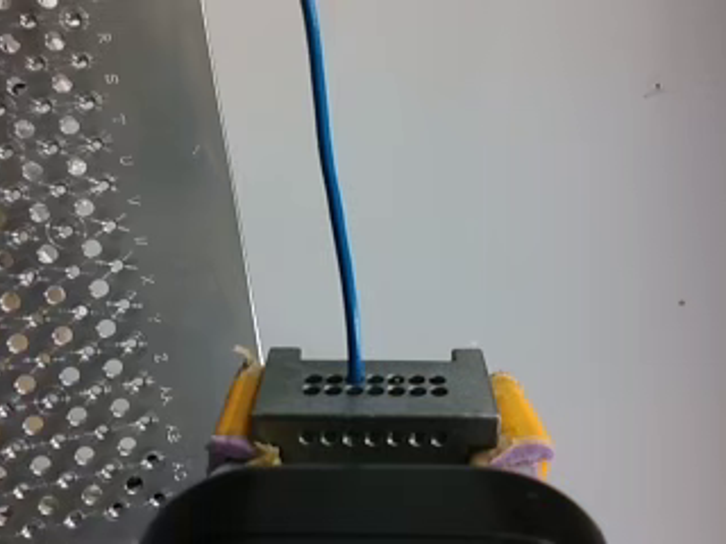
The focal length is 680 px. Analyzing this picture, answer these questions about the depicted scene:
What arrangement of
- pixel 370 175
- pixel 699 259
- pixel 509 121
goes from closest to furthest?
pixel 370 175, pixel 509 121, pixel 699 259

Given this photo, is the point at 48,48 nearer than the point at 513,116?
Yes

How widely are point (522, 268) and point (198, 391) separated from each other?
0.211m

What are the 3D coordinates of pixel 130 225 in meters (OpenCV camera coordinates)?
(-0.116, -0.023, 0.344)

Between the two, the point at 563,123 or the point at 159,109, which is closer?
the point at 159,109

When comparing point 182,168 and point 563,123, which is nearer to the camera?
point 182,168

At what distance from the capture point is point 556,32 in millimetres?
435

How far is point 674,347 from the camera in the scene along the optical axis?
47.2cm

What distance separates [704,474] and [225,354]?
0.354 metres

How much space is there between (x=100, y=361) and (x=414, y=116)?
0.219 metres

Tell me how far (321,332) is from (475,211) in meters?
0.120

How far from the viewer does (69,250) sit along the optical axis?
336 mm

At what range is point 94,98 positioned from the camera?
339 millimetres

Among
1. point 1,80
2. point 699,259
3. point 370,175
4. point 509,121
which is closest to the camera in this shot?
point 1,80

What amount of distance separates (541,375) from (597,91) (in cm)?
18.7

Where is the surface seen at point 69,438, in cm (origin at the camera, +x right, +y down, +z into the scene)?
(-14.4, 8.2, 33.6)

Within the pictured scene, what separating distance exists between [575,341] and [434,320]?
10.3cm

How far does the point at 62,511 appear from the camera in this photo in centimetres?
33.5

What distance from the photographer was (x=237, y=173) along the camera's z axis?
0.370 metres

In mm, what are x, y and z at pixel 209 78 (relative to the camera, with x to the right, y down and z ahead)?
(-79, -100, 357)

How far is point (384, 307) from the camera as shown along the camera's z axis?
1.314 ft

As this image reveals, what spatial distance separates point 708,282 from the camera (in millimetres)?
481

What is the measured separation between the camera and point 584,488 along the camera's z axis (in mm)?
452
